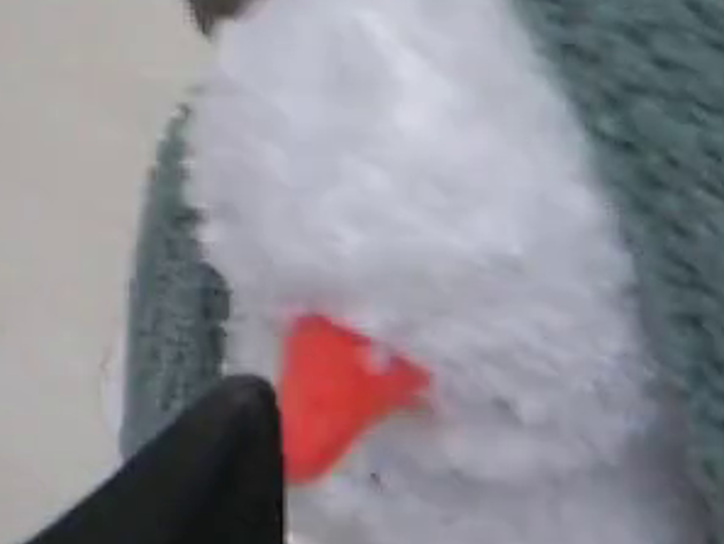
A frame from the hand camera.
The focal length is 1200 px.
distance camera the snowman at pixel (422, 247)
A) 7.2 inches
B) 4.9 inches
A
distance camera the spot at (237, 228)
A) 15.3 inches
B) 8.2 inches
B
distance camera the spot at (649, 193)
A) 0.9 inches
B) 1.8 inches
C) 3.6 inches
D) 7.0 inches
D
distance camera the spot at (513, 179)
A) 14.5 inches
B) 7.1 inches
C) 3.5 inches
B
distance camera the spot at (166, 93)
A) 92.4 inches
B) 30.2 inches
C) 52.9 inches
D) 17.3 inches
D
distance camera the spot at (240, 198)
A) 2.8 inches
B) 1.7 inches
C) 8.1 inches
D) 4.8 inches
C
